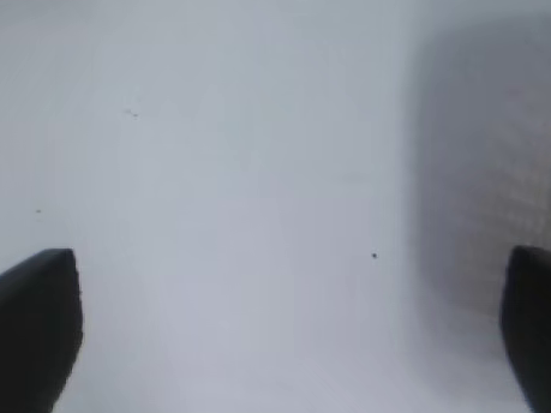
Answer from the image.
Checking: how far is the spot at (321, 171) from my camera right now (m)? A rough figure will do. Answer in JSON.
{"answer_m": 0.31}
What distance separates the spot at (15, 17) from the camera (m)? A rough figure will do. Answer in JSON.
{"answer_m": 0.30}
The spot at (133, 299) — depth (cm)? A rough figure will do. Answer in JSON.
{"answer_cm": 33}
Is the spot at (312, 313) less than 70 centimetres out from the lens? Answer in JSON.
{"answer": true}
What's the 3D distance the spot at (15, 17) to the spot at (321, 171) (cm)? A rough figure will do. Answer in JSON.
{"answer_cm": 16}
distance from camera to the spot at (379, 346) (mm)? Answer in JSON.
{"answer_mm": 325}
